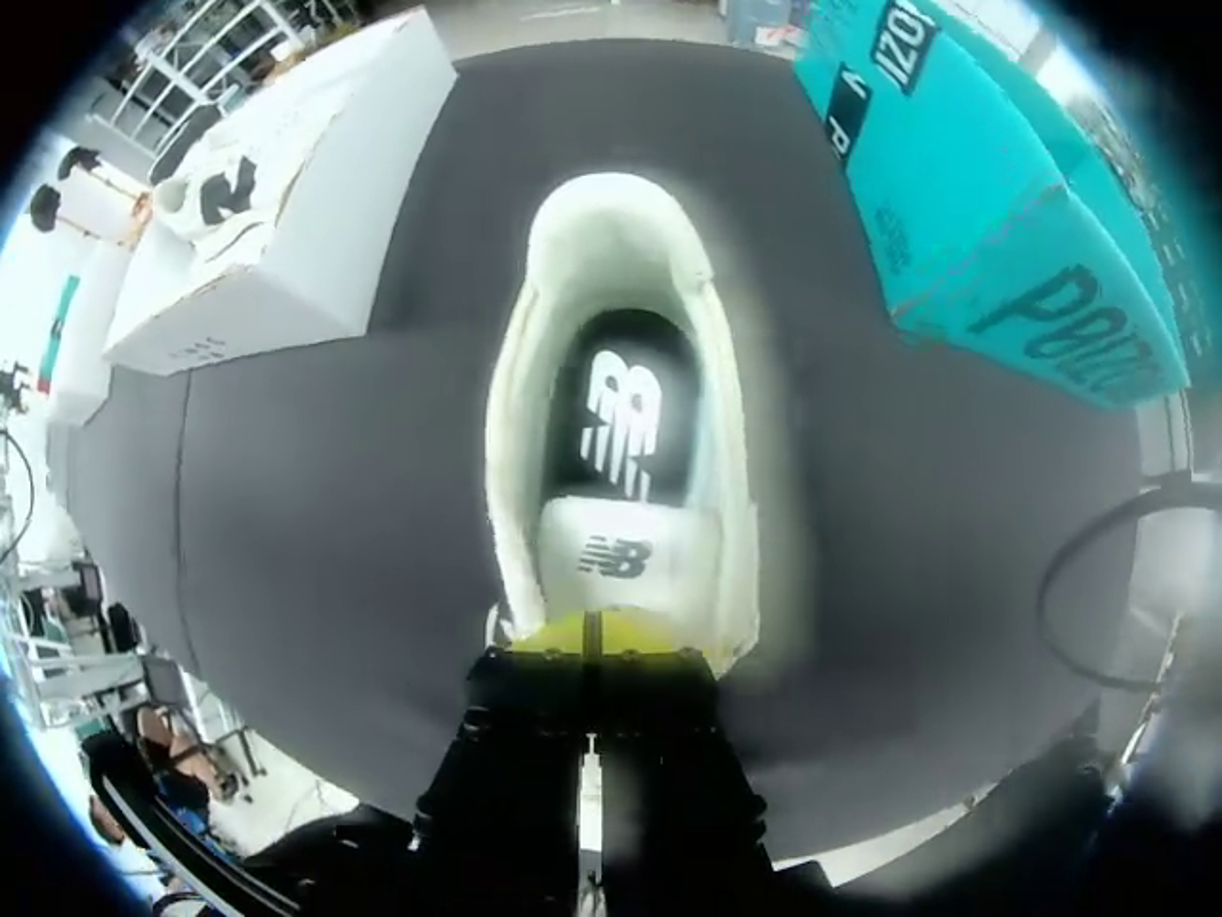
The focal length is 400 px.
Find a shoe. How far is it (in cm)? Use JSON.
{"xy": [617, 486], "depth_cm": 15.6}
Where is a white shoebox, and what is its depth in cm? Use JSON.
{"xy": [281, 276], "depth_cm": 13.3}
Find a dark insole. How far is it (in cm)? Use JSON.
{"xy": [621, 428], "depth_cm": 15.6}
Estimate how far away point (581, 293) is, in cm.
13.3
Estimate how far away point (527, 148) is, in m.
0.215
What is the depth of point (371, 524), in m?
0.208
